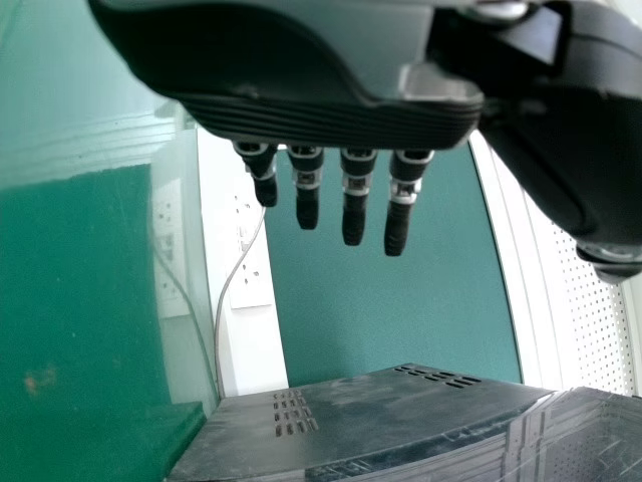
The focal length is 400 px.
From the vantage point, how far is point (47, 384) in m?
0.12

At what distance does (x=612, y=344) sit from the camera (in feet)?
2.15

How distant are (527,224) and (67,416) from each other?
2.489 ft

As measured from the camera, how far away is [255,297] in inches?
21.67

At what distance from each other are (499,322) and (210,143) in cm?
58.5

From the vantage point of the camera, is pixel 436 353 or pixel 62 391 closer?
pixel 62 391

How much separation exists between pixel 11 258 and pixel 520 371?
726 millimetres

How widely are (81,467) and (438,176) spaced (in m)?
0.66

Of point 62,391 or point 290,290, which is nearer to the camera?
point 62,391

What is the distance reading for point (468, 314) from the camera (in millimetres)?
644

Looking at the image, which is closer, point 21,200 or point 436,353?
point 21,200

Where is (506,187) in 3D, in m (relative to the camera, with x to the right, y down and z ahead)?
(0.337, -0.082, 0.706)

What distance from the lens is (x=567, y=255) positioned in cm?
69.3

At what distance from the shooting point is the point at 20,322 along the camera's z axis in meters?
0.11

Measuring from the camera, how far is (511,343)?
0.64 m

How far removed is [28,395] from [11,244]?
0.06 m

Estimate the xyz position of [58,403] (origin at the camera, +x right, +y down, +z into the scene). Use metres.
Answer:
(-0.111, 0.071, 0.127)

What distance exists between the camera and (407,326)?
610 mm

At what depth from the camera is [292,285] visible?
1.857 feet

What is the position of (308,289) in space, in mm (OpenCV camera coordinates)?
(-32, 87, 568)

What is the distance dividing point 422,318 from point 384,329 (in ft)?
0.23
